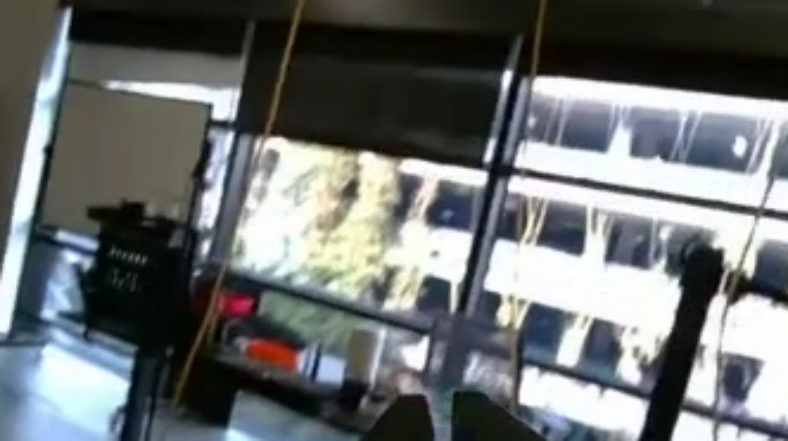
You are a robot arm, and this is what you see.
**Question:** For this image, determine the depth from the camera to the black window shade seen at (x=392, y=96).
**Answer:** approximately 351.2cm

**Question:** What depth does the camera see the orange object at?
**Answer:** approximately 287.1cm

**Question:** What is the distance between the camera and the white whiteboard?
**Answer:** approximately 407.0cm

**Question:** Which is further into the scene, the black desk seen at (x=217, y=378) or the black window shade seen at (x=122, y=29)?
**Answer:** the black window shade

